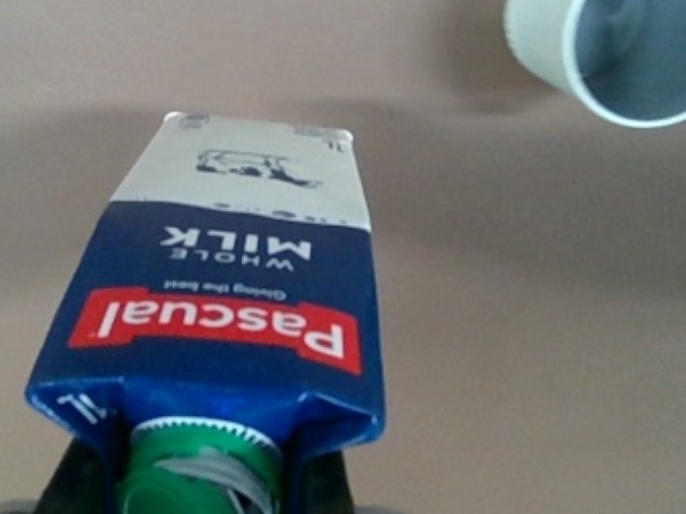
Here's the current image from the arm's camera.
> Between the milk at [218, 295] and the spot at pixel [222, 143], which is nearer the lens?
milk at [218, 295]
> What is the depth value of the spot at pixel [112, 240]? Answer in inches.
6.9
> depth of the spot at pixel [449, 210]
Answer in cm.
46.7
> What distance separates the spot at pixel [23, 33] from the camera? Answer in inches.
15.7
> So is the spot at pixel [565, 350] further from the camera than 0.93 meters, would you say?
No.
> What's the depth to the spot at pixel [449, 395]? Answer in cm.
51.6
